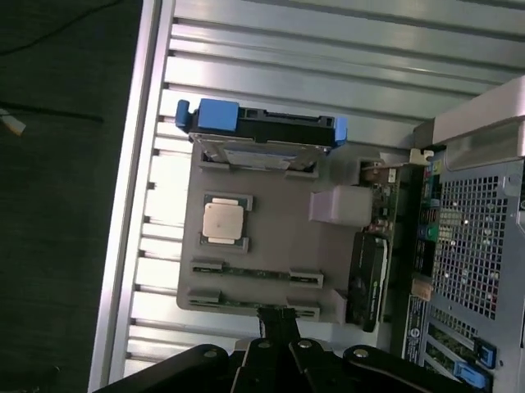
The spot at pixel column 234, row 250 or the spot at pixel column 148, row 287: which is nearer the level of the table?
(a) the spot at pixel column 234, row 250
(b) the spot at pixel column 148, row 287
(b) the spot at pixel column 148, row 287
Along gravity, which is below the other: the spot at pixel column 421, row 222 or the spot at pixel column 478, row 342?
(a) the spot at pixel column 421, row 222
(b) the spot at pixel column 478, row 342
(a) the spot at pixel column 421, row 222
